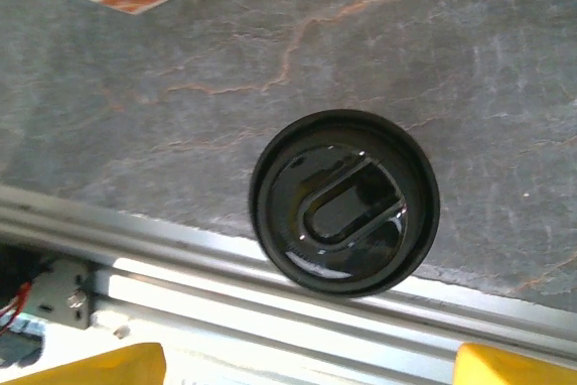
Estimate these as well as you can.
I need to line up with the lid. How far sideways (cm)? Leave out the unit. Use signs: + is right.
1.4
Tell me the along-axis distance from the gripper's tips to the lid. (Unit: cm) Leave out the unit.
8.2
